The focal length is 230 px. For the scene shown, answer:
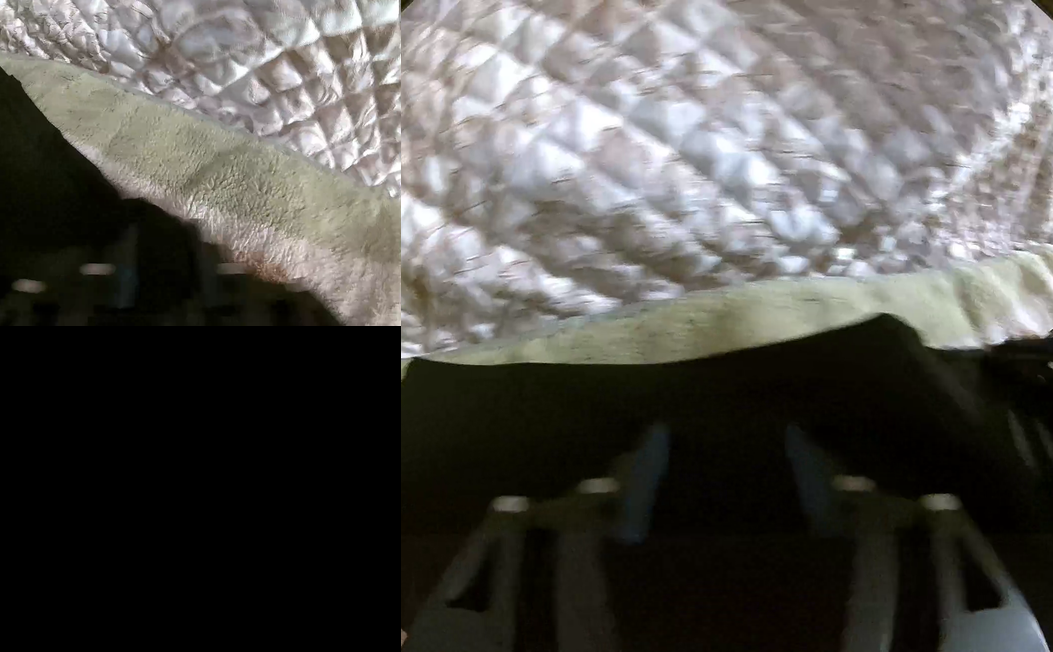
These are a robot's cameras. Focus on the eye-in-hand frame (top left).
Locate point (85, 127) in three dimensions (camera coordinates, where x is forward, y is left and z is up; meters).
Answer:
(0.144, 0.081, 0.026)

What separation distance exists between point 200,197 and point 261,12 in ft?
0.420

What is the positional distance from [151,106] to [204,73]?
54mm

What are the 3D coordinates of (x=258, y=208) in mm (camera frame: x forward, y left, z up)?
(129, -35, -26)

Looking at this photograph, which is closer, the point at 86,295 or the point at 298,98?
the point at 86,295

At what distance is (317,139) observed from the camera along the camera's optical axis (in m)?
0.182

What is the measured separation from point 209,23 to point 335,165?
15.2 cm

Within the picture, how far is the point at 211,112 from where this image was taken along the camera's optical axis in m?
0.200

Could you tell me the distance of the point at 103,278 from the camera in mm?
69

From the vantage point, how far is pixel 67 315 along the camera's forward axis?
0.048 m

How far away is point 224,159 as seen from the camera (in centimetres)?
15.1

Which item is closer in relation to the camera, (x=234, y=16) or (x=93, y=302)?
(x=93, y=302)

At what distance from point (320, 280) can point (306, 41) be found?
150 mm

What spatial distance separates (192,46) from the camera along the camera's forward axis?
16.3 centimetres

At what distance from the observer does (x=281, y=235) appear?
12.0 centimetres

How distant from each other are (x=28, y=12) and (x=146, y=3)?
17.8cm

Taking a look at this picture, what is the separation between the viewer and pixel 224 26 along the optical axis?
14.1 cm

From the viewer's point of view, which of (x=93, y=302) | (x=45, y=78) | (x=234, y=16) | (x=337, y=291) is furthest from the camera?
(x=45, y=78)

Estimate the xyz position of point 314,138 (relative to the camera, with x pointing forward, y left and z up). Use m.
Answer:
(0.182, -0.102, 0.022)

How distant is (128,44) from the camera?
0.593 feet

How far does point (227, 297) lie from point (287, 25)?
0.500ft

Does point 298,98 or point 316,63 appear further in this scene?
point 298,98

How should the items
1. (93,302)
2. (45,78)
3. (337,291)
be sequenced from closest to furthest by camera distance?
(93,302), (337,291), (45,78)
